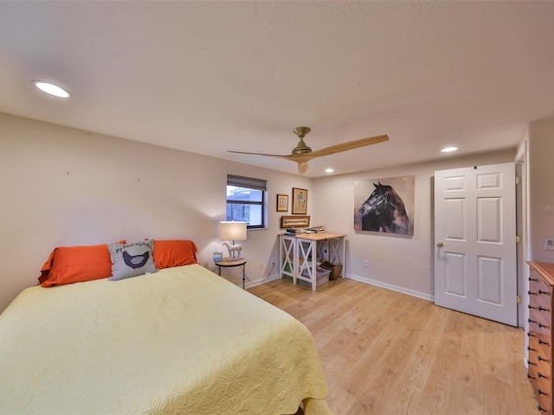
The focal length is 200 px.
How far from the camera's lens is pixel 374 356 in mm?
2021

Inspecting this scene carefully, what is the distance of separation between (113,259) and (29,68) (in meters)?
1.67

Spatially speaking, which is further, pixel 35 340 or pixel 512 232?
pixel 512 232

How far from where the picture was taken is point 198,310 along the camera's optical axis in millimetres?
1413

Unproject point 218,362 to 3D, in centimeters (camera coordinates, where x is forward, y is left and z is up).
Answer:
(94, 28, -73)

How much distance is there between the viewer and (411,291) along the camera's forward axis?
11.5 feet

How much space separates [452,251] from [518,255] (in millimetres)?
592

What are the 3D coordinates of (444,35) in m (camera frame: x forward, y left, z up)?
(0.99, -0.76, 0.79)

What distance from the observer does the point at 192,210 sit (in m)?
2.95

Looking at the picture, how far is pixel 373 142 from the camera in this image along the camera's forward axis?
1.62 m

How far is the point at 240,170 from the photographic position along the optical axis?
354 cm

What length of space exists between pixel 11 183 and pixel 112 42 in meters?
1.89

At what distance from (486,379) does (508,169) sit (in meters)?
2.33

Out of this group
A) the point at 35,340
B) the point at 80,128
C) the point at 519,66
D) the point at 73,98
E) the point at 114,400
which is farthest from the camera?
the point at 80,128

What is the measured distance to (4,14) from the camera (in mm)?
813

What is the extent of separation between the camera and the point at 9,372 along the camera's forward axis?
0.81 metres

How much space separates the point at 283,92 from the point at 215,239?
2441mm

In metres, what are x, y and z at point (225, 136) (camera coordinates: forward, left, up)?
(2.26, 0.59, 0.79)

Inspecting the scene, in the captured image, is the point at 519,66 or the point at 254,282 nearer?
the point at 519,66

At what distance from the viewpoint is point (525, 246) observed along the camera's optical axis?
215cm

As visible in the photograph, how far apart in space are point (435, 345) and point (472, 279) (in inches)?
49.2

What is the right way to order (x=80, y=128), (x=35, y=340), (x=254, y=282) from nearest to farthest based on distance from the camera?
(x=35, y=340) → (x=80, y=128) → (x=254, y=282)
